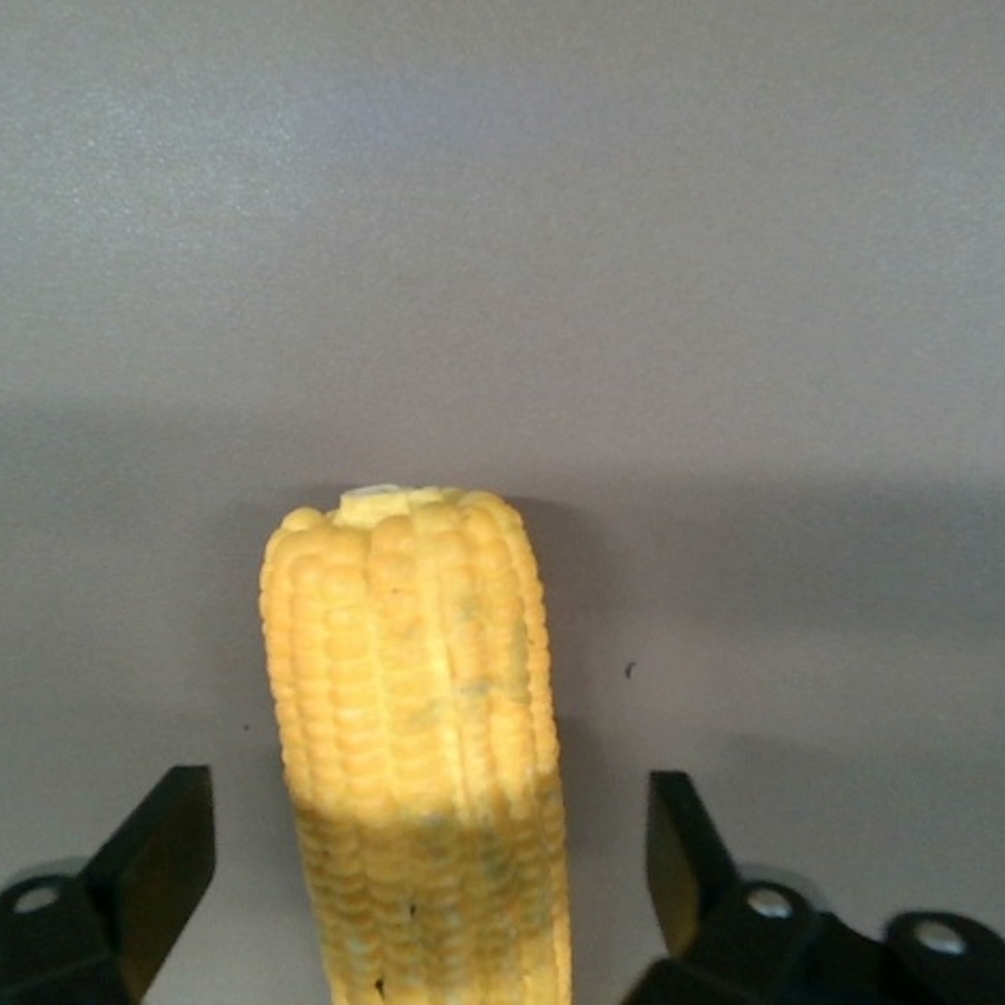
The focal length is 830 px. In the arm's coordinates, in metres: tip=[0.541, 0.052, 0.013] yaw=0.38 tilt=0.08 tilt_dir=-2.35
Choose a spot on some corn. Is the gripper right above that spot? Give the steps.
Corn: at (398, 595)
Where the gripper would land: (437, 797)
Gap right in the image ≈ -0.002 m
Gap up in the image ≈ 0.048 m
Image right, in the arm's axes = (cos(yaw), sin(yaw)) = (cos(0.38), sin(0.38)) = (0.929, 0.371)
Image up, in the arm's axes = (-sin(yaw), cos(yaw)) = (-0.371, 0.929)
Move = gap right × image right + gap up × image up = -0.002 × (0.929, 0.371) + 0.048 × (-0.371, 0.929) = (-0.020, 0.044) m
Goal = tip + move = (0.541, 0.052) + (-0.020, 0.044) = (0.521, 0.096) m
Length of the move = √((-0.020)² + 0.044²) = 0.048 m
Lined up (within 0.02 m)? 0.048 ≥ 0.02, so no
